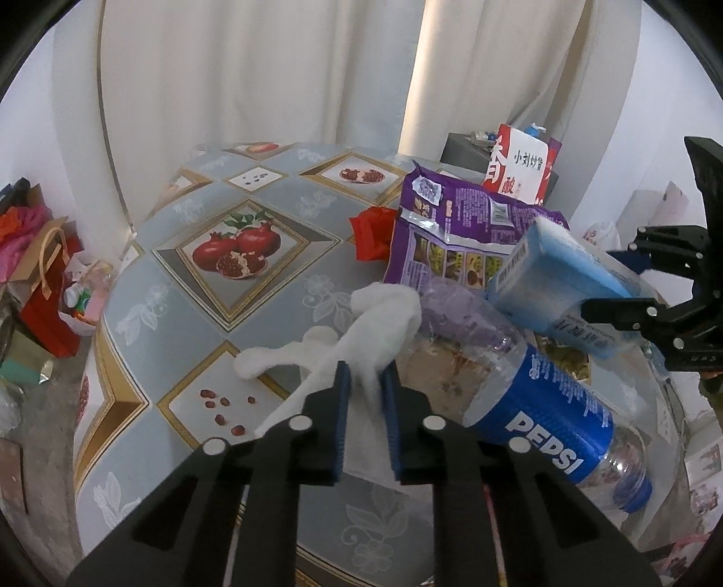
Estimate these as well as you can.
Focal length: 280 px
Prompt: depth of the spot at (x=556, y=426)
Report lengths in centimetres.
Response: 10.0 centimetres

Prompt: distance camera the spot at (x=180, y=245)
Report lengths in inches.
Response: 8.8 inches

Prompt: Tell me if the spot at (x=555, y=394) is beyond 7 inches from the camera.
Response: no

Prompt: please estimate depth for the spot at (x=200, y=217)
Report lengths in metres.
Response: 0.255 metres

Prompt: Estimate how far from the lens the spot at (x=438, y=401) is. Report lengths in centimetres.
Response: 16.9 centimetres

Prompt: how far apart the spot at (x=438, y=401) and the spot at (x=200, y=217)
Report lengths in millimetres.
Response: 287 millimetres

